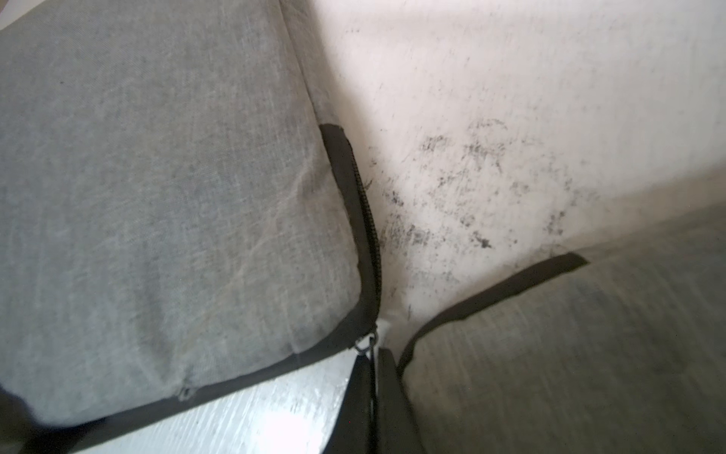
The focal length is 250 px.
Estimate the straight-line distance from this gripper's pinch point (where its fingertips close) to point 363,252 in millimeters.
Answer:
41

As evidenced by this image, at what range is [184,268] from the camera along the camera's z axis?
0.312ft

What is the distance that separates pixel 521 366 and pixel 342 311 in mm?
62

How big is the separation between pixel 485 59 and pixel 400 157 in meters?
0.07

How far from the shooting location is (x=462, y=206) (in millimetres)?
113

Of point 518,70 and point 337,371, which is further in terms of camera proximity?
point 518,70

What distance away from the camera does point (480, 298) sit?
3.82 inches

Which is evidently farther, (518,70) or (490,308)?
(518,70)

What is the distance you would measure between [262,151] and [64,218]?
0.299 feet

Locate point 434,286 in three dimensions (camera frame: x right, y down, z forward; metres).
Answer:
(0.030, 0.024, 0.108)

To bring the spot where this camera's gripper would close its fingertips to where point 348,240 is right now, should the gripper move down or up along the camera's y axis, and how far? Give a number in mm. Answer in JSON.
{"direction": "up", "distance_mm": 45}

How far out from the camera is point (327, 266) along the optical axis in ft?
0.31

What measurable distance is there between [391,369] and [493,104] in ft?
0.39

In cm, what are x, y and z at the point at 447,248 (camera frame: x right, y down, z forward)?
(3.7, 0.9, 11.1)

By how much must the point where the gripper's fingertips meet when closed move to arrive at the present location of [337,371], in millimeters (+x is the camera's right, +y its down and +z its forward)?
(-11, 5, 9)

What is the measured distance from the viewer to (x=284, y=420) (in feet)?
0.34

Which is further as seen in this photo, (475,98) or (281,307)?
(475,98)

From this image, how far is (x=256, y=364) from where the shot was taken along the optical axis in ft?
0.30

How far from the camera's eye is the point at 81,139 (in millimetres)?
124

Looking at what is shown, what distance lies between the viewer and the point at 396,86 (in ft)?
0.45

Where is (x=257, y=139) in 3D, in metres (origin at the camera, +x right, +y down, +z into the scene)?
(-0.045, -0.034, 0.108)

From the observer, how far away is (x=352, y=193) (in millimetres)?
112

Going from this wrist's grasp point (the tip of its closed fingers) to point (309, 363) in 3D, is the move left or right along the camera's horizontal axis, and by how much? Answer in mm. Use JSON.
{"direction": "left", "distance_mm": 21}

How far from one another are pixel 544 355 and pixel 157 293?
13.8 centimetres

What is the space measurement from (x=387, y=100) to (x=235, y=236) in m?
0.10
